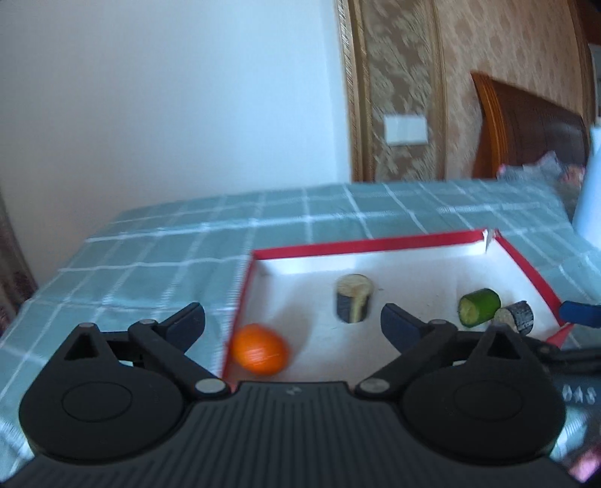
shallower of the upright dark cylinder at (354,302) and the spot at (129,32): The upright dark cylinder at (354,302)
the spot at (363,300) observed depth: 24 cm
the spot at (181,416) depth: 5 cm
estimated depth of the spot at (370,332): 24 cm
